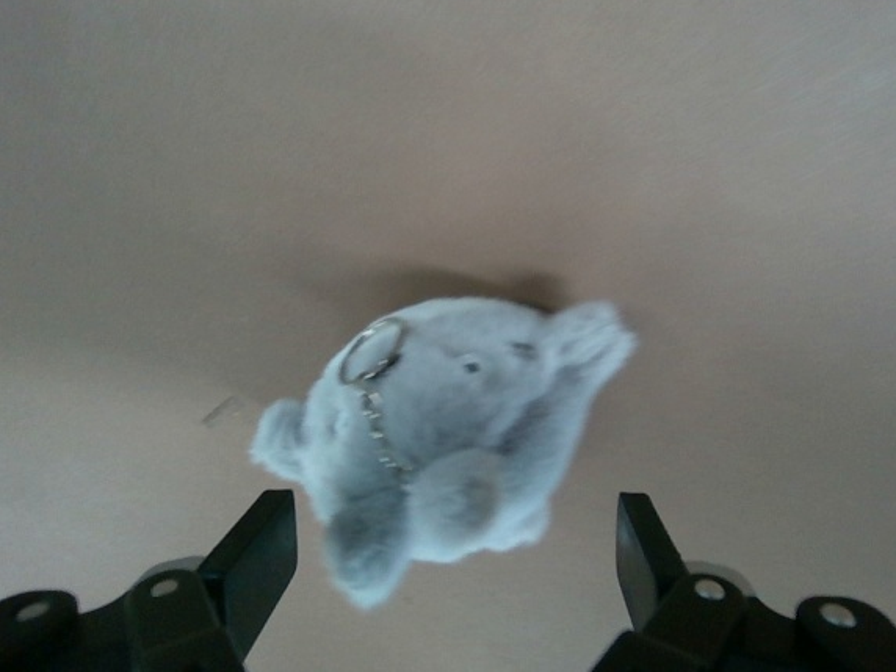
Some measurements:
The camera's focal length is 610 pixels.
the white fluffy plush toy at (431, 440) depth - 17 cm
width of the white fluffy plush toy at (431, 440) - 11 cm
